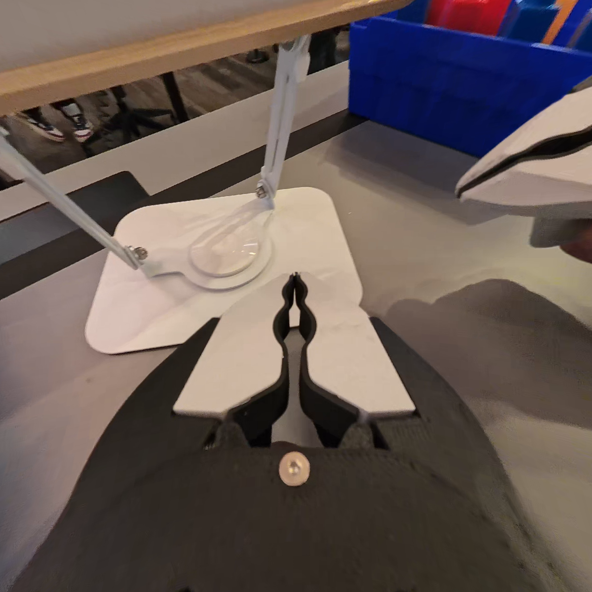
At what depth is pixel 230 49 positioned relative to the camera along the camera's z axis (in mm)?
99

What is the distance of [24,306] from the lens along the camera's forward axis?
0.22 meters

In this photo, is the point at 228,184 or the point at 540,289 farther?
the point at 228,184

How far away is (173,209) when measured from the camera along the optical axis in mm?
269

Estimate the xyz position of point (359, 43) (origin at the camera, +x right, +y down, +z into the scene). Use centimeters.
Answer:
(7.7, -30.4, 29.9)

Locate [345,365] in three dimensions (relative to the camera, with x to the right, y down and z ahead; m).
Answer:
(0.015, 0.021, 0.075)

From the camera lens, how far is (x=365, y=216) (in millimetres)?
259

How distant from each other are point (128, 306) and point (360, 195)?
0.26m

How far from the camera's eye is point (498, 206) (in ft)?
0.37

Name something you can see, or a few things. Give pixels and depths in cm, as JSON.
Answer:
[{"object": "blue bin", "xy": [448, 83], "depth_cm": 27.1}, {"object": "grey table", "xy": [416, 262], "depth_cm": 22.6}]

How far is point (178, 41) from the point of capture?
0.09 meters

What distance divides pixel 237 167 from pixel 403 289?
248 millimetres

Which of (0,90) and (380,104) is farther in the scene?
(380,104)

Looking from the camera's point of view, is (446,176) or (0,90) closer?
(0,90)

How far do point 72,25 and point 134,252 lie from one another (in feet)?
0.52

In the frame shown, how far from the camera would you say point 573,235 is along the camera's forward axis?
12.2cm

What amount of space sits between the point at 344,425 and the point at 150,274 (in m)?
0.22

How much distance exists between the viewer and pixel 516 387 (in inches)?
6.61
